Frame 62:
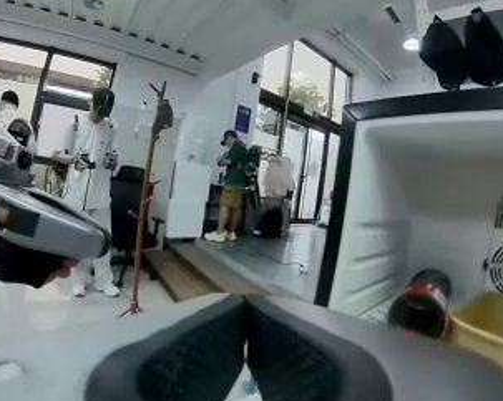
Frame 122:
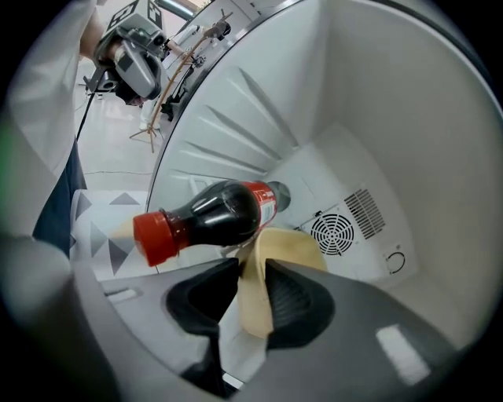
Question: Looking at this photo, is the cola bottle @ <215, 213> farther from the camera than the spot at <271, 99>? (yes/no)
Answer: No.

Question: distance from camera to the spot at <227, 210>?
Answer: 0.08 m.

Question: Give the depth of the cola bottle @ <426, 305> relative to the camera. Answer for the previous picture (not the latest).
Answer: 0.22 m.

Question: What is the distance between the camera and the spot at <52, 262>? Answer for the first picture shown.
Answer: 0.18 m.

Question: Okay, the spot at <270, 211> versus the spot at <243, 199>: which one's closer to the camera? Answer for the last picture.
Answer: The spot at <243, 199>.

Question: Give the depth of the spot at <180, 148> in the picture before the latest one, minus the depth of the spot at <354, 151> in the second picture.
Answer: 3.22 m.

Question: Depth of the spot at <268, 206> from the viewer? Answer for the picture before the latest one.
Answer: 4.05 m.

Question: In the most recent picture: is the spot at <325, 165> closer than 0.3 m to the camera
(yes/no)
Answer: Yes.

